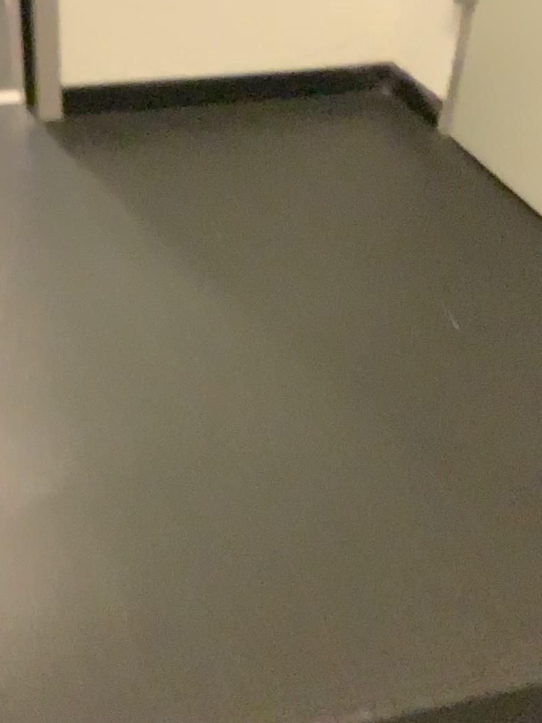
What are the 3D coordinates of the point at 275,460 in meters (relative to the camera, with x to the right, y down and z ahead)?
(0.00, 0.10, 1.14)

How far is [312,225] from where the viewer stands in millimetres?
1553

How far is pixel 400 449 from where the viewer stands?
1166 mm

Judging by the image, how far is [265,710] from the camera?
89cm

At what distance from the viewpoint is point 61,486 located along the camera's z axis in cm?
108

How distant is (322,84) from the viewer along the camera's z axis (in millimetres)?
1910

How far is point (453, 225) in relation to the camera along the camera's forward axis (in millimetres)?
1584

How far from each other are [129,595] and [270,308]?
1.62 ft

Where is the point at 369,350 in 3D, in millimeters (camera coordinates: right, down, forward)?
(114, -13, 1313)

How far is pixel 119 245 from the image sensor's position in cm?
147

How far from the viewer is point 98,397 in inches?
47.1

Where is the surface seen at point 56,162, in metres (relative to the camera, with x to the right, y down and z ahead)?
(-0.32, -0.30, 1.65)

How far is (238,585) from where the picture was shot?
3.26ft
